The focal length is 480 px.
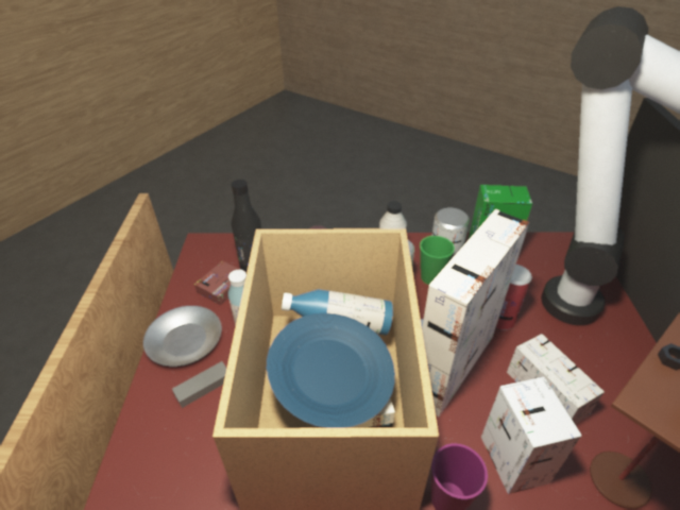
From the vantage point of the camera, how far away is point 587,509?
69.9 cm

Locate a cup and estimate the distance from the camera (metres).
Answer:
(432, 264), 0.988 metres

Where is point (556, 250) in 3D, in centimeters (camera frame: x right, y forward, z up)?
(50.5, 112.2, 1.1)

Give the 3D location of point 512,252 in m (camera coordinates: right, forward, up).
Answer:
(0.264, 0.735, 0.004)

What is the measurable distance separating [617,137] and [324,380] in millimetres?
587

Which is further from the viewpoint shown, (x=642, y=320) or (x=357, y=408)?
(x=642, y=320)

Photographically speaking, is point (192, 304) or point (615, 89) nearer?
point (615, 89)

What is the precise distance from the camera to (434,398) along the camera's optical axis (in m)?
0.788

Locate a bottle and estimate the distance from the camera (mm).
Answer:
(343,306), 828 mm

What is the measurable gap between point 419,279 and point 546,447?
47.8 cm

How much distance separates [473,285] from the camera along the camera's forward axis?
64.4 cm

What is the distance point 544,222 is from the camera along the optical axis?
2724 mm

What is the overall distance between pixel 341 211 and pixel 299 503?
2.217 meters

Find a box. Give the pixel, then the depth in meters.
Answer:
(558, 376), 0.779 meters

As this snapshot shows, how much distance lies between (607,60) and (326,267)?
0.537 meters

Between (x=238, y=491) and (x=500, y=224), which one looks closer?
(x=238, y=491)

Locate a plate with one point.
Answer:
[182, 336]

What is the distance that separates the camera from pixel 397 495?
0.665 m

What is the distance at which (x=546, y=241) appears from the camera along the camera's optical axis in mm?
1145

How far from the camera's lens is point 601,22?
0.658 metres

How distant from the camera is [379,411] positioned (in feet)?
2.453
